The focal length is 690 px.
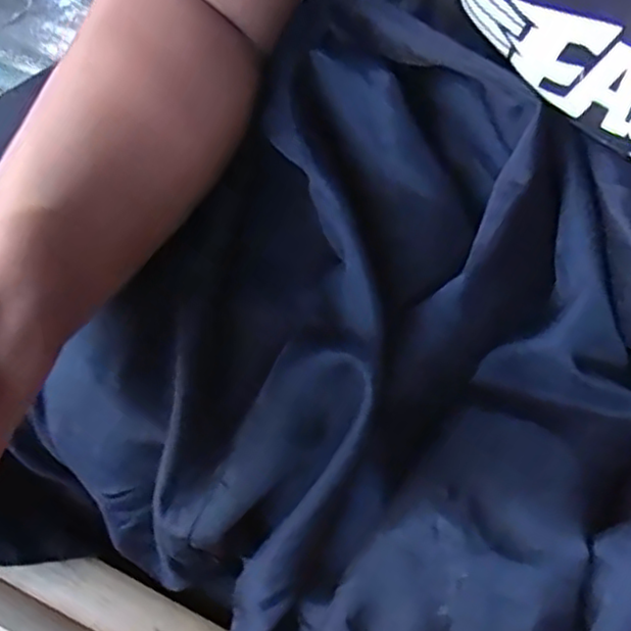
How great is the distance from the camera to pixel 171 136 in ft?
0.941

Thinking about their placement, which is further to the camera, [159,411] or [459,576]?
[159,411]

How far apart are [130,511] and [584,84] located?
0.855 feet

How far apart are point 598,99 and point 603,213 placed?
0.047 metres

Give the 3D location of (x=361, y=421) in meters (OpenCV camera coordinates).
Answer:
(0.017, 0.041, 0.265)

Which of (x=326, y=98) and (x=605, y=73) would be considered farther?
(x=326, y=98)

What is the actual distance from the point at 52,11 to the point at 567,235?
75.6 centimetres

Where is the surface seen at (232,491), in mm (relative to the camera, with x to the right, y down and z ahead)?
(-34, 71, 269)

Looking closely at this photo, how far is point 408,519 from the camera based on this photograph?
26.0 cm

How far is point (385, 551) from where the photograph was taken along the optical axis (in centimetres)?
25.9

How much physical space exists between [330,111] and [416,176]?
2.05 inches

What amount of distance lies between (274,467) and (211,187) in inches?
5.08

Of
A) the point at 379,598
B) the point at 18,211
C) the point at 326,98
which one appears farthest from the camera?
the point at 326,98

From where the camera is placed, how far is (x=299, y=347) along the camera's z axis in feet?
0.917

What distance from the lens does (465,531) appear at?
0.808 ft

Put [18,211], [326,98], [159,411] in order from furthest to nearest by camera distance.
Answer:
[326,98], [159,411], [18,211]

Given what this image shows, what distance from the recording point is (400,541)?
0.846ft

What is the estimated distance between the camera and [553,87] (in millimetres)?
286

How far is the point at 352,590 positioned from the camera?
0.848ft

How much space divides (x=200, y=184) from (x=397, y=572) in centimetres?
17.9

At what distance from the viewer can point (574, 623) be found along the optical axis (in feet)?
0.788

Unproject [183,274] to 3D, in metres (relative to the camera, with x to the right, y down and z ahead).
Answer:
(-0.058, -0.017, 0.297)

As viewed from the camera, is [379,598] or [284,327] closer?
[379,598]
